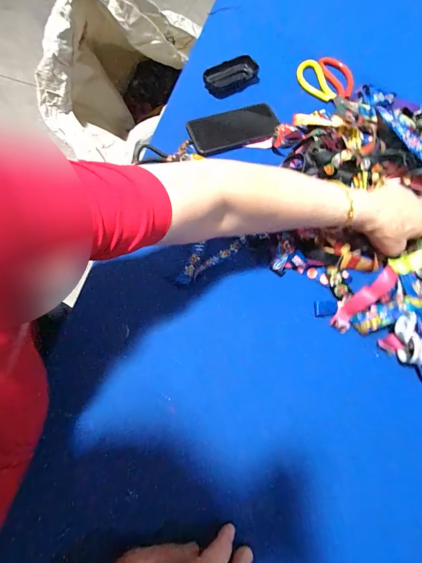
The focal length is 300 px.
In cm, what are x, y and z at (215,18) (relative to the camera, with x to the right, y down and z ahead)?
(1.0, -61.1, 62.4)

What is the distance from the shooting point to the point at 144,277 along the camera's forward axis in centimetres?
42.7

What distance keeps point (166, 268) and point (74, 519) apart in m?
0.290

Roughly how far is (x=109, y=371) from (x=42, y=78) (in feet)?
2.423

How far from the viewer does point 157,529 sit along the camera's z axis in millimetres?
354

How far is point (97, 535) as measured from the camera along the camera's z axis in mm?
338

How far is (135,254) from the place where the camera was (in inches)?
16.95

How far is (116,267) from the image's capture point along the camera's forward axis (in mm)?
424

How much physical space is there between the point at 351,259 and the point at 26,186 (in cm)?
41.4

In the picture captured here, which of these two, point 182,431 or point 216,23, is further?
point 216,23

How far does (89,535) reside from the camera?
1.102 feet

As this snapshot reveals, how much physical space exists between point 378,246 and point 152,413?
383mm

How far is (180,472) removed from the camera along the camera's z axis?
0.377 meters

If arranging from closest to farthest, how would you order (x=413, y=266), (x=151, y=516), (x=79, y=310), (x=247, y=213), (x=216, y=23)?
(x=247, y=213), (x=151, y=516), (x=79, y=310), (x=413, y=266), (x=216, y=23)

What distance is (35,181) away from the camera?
0.207 metres

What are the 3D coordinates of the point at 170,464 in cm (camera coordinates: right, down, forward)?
(-4.9, 20.9, 37.9)

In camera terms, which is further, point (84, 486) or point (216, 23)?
point (216, 23)

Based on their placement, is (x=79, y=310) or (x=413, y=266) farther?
(x=413, y=266)

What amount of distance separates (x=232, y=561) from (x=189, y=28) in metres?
1.084

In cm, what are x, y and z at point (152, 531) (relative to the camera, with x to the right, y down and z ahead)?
(-6.4, 26.0, 35.3)

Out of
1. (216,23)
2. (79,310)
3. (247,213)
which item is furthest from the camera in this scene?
(216,23)

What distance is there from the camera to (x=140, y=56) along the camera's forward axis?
3.661 ft

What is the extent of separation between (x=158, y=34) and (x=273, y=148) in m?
0.500
